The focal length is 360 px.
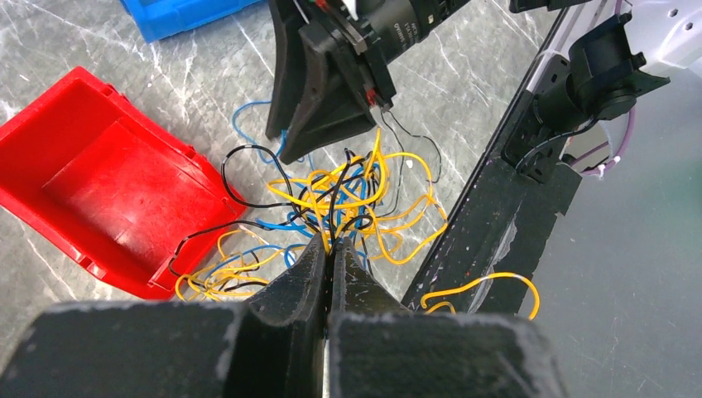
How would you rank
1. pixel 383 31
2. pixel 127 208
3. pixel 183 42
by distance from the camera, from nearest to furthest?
pixel 383 31, pixel 127 208, pixel 183 42

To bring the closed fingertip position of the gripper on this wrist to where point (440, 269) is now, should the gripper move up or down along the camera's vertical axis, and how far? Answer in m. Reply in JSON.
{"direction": "down", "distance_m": 0.060}

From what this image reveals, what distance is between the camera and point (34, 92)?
363mm

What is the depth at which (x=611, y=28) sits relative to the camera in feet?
1.154

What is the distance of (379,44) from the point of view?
0.212 m

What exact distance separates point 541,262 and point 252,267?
339 mm

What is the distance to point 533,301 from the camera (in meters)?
0.416

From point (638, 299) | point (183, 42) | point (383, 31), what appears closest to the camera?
point (383, 31)

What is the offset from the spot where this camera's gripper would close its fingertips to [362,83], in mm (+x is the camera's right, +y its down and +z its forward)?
(14, -94, 83)

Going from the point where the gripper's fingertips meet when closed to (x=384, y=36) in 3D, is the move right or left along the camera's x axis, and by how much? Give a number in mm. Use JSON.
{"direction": "right", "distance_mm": 28}

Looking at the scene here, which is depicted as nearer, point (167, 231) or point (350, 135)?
point (350, 135)

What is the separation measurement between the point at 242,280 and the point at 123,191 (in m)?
0.150

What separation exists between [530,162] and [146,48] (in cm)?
47.7

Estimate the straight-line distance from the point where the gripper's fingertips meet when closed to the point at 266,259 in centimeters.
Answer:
23.9

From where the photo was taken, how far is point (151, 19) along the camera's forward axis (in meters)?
0.350

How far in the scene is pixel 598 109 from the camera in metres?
0.386

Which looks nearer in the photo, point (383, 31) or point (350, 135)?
point (383, 31)

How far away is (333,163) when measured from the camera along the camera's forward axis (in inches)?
16.20

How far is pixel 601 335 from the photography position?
16.73 inches

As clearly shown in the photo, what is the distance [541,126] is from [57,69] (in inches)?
22.52

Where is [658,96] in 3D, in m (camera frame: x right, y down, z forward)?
(0.474, -0.161, 0.543)

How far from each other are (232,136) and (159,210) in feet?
0.354

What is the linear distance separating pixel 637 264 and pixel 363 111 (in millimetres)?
440

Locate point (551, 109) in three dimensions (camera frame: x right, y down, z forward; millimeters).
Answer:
(254, -115, 447)

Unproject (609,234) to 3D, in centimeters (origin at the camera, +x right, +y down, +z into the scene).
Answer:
(33.9, 4.3, 46.2)

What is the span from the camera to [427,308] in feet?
1.286

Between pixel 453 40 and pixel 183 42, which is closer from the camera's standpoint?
pixel 183 42
